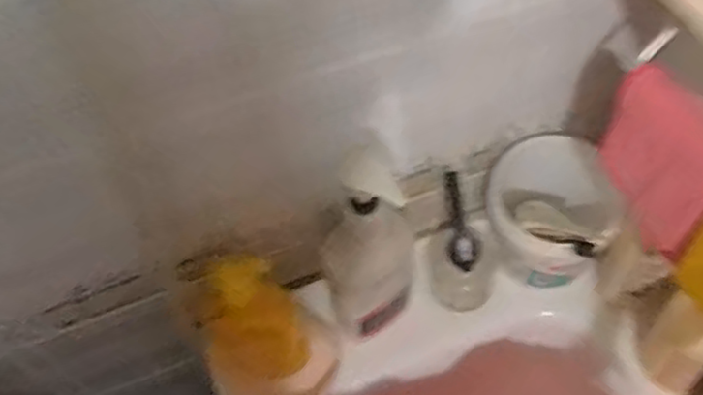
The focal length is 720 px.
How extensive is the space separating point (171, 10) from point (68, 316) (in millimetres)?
347

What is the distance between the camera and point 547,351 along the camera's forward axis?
2.411ft

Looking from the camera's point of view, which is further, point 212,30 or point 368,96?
point 368,96

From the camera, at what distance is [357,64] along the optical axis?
564mm

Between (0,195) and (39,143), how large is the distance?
0.056 metres

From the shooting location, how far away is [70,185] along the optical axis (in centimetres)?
56.3

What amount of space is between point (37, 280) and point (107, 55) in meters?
0.241

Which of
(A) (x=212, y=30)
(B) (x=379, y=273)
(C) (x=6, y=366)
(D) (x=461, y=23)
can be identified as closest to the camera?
(A) (x=212, y=30)

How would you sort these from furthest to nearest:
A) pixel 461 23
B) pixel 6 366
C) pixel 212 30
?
pixel 6 366, pixel 461 23, pixel 212 30

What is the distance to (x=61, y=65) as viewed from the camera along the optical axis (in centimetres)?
48.6

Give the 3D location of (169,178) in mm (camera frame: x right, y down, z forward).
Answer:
(-143, -14, 589)

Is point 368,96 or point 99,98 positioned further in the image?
point 368,96

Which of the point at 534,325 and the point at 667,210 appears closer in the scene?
the point at 667,210

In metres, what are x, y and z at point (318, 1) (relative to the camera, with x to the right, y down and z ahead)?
(-0.021, -0.133, 0.505)

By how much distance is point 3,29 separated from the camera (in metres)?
0.455

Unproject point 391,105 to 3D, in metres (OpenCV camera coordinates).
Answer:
(0.035, -0.077, 0.610)

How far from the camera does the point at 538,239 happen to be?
657 millimetres

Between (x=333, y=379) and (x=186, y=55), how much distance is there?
0.373 m

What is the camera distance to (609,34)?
65.2 centimetres

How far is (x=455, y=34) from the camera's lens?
57.6 cm

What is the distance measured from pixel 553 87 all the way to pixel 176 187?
0.358m

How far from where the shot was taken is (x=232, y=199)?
629 mm

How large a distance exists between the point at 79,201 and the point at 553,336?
0.473 m
